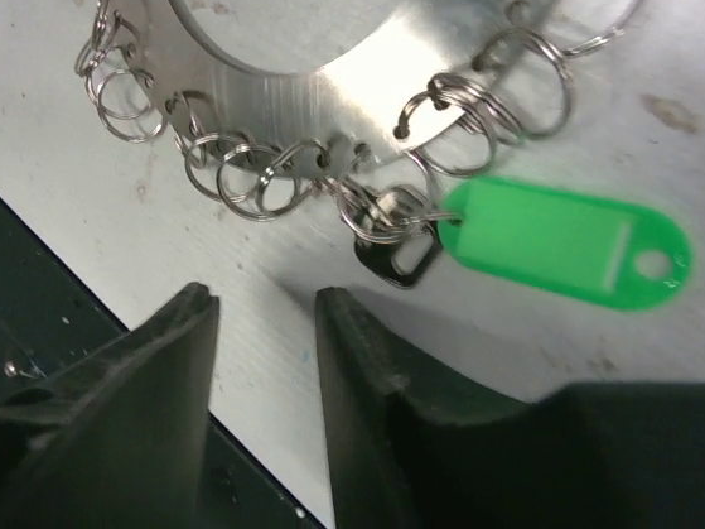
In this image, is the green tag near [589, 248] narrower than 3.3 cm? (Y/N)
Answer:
Y.
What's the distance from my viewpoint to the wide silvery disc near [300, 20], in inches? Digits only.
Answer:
5.5
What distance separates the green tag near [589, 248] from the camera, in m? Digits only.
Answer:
0.112
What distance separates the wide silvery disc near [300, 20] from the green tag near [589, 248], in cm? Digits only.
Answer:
8.6
